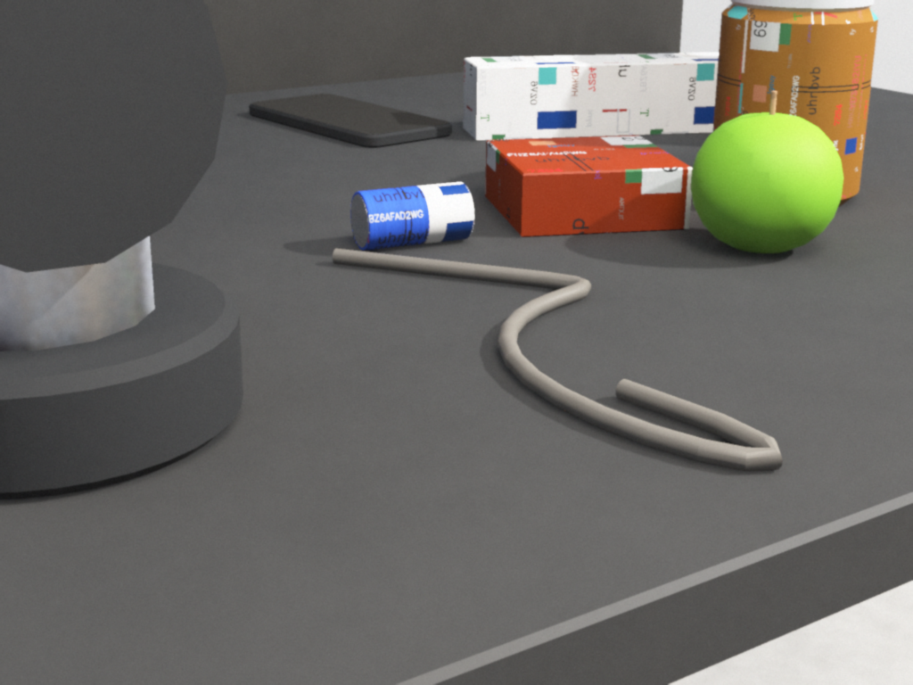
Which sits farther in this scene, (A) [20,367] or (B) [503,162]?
(B) [503,162]

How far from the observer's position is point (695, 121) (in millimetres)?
852

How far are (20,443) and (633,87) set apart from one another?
558mm

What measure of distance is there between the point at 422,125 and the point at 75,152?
1.620ft

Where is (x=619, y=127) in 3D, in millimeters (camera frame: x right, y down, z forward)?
(101, -134, 844)

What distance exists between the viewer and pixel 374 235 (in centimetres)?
58.9

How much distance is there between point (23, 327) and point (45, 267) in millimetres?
27

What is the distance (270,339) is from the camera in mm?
491

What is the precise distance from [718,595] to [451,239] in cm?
30.1

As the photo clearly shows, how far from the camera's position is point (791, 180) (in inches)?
22.29

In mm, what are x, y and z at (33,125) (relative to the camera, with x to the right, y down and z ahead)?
(-108, -55, 344)

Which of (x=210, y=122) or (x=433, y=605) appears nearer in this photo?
(x=433, y=605)

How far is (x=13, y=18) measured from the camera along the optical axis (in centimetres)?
33.4

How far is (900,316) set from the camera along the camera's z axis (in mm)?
522

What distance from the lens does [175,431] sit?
1.259 ft

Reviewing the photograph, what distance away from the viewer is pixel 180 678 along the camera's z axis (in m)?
0.290

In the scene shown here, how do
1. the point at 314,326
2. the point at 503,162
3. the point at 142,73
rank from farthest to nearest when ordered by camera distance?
the point at 503,162
the point at 314,326
the point at 142,73
